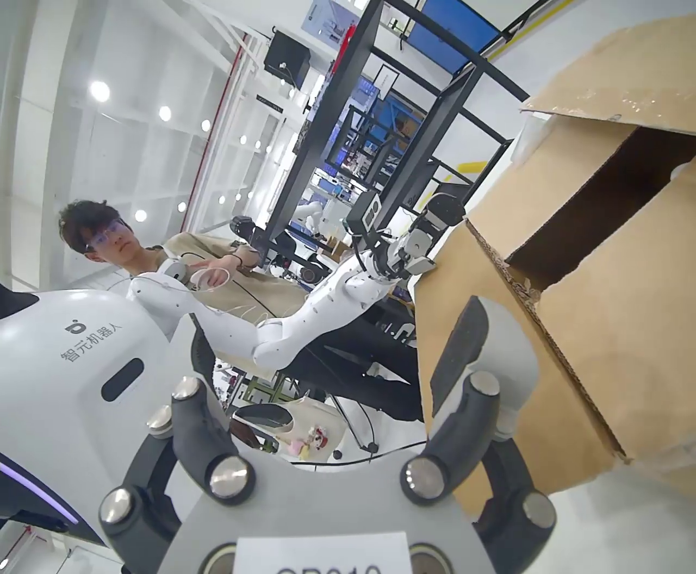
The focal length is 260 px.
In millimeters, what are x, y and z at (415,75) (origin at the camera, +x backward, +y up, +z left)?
(-950, 822, -311)

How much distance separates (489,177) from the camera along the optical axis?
0.664 meters

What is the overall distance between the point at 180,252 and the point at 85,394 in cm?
82.1

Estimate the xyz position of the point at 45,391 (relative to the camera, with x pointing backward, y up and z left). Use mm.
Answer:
(-258, -102, 295)

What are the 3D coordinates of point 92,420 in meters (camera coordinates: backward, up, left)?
(-0.279, -0.140, 0.261)

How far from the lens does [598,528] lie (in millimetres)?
200

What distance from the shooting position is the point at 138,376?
34.2 centimetres

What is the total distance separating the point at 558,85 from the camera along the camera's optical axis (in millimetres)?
260

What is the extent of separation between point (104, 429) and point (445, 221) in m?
0.503

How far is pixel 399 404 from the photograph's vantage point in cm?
108.9

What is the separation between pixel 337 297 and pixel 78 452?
44.6 cm

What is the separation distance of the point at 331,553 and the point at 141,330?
419 mm

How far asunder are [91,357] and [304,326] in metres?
0.402

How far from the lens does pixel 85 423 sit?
0.273 m

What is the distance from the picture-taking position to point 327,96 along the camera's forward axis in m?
0.727

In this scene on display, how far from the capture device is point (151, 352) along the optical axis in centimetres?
37.0

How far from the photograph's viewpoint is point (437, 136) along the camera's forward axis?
76.5cm
